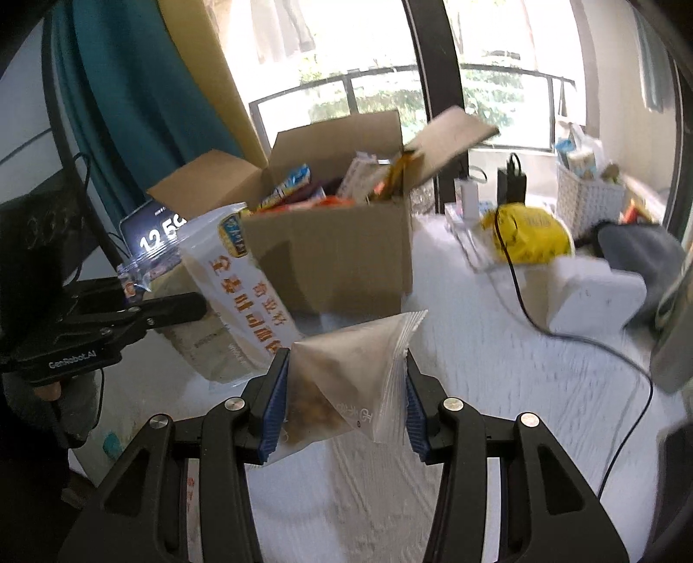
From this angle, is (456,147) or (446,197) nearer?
(456,147)

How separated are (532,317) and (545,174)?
1930 mm

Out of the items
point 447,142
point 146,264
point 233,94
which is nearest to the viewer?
point 146,264

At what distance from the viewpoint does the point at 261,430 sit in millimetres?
69

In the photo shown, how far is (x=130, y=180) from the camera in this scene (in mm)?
498

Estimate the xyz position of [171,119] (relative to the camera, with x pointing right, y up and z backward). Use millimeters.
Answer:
(-348, 338, -386)

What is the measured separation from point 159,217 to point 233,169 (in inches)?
8.20

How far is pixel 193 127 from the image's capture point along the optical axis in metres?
0.408

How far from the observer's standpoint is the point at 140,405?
0.258 m

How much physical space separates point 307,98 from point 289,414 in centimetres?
202.8

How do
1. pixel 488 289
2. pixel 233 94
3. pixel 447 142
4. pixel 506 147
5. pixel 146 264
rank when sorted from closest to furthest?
pixel 146 264 < pixel 447 142 < pixel 488 289 < pixel 233 94 < pixel 506 147

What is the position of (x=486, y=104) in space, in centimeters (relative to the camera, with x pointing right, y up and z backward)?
(101.9, 126.8, -135.5)

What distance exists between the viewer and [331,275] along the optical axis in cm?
27.2

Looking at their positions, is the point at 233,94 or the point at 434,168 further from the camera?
the point at 233,94

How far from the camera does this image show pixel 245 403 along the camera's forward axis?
0.076m

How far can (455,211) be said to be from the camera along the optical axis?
15.45 inches

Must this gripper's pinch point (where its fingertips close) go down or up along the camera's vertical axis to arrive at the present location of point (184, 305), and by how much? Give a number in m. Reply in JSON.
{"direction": "up", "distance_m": 0.023}

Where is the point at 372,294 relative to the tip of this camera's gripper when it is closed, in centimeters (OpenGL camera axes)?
(3.0, 2.6, -14.0)

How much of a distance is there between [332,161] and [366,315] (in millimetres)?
297

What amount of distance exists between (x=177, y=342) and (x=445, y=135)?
1.122 ft

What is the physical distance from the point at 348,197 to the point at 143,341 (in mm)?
419

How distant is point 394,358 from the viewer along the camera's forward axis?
0.101 metres

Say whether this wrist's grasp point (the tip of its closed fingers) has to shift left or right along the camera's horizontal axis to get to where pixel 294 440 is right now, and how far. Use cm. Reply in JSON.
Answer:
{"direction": "left", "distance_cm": 2.2}

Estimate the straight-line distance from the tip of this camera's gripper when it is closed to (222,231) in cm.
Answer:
10.2

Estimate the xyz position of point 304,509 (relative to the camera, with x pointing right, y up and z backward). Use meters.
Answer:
(-0.030, -0.181, -0.157)

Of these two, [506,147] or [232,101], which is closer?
[232,101]

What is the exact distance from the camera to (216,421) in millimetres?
66
